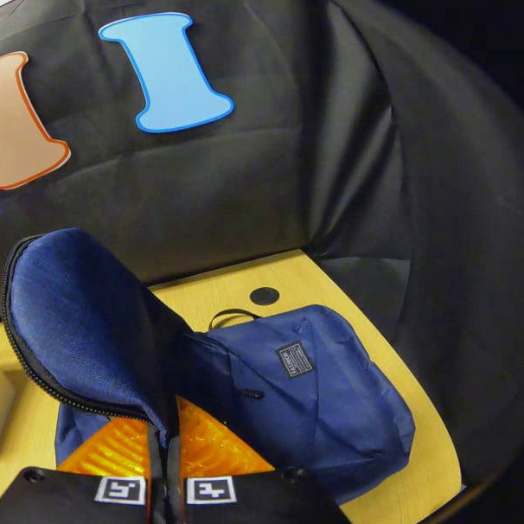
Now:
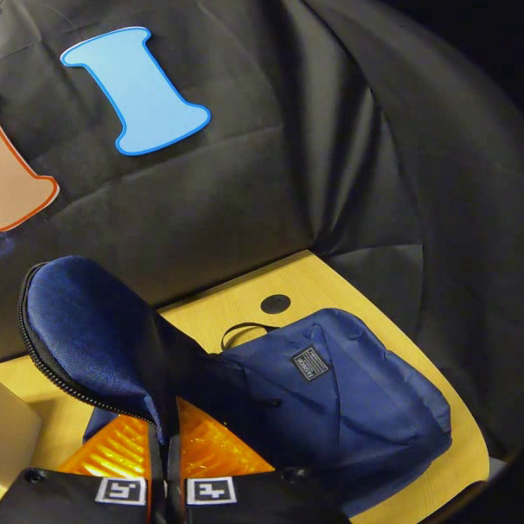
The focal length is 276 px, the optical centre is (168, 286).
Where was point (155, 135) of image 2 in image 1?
[176, 116]
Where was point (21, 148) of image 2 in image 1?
[40, 110]
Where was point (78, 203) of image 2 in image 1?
[86, 171]
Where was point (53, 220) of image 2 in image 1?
[58, 184]
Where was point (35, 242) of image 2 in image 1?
[35, 205]
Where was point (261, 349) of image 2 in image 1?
[248, 336]
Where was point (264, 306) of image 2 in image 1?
[253, 296]
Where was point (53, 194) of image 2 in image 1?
[63, 159]
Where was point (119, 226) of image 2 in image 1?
[123, 200]
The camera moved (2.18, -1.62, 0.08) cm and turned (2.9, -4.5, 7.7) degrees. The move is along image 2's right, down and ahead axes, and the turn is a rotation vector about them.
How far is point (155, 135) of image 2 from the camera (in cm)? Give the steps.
In image 1: (176, 116)
Lens distortion: too large to triangulate
Estimated depth ≈ 35.4 cm
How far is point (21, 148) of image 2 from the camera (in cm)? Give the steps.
In image 1: (40, 110)
Lens distortion: too large to triangulate
Estimated depth ≈ 33.4 cm
